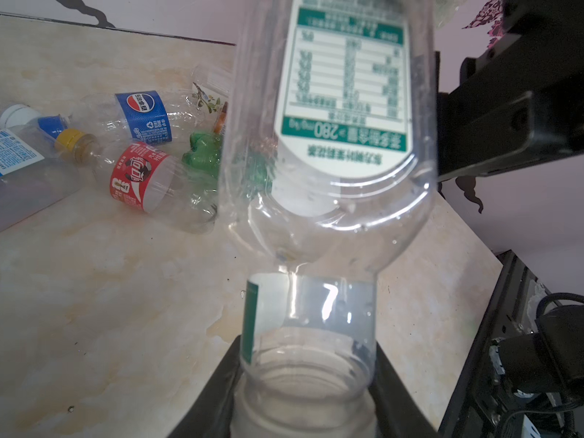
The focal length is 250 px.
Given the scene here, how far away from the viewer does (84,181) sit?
266 mm

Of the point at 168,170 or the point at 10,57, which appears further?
the point at 10,57

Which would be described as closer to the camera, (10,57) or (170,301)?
(170,301)

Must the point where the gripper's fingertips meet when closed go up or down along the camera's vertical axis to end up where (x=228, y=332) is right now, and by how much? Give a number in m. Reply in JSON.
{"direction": "down", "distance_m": 0.057}

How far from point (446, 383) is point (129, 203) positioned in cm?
42.2

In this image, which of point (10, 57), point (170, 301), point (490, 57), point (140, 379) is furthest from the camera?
point (10, 57)

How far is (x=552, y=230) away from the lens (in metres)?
0.502

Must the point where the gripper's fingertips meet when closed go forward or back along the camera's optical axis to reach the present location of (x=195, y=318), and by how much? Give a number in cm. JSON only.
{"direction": "forward", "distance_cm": 14.5}

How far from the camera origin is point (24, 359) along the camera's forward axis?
0.609ft

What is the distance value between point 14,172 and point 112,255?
0.091m

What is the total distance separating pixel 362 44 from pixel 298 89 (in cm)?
2.3

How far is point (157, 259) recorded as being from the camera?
0.836 ft

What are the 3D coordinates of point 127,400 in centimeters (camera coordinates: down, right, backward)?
(12.8, -12.5, -19.5)

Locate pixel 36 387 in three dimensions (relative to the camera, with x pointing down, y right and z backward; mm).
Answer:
(110, -178, -181)

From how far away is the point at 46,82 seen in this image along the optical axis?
0.307 m

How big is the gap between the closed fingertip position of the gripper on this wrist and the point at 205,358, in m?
0.170

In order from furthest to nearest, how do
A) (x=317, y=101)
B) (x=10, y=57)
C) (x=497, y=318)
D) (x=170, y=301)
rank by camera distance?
(x=497, y=318)
(x=10, y=57)
(x=170, y=301)
(x=317, y=101)

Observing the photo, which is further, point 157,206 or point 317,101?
point 157,206

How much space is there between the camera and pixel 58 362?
19.2 centimetres

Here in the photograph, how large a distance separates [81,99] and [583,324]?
25.79 inches

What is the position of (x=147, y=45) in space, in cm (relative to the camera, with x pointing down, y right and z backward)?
(-28.4, -25.2, -42.3)

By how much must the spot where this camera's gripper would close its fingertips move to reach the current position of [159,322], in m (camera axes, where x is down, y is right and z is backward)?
(0.040, -0.122, -0.132)

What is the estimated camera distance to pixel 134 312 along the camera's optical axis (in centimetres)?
22.4

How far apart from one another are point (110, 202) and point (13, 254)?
0.080 meters

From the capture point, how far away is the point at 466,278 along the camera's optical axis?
0.445 meters

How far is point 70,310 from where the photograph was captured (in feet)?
0.685

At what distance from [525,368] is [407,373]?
163 millimetres
